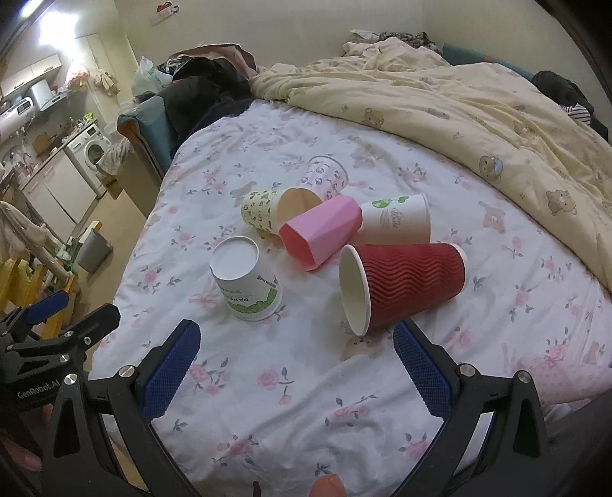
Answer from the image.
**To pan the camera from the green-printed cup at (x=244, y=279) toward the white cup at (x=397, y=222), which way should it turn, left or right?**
right

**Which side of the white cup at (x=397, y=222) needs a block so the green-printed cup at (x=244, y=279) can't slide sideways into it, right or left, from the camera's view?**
left

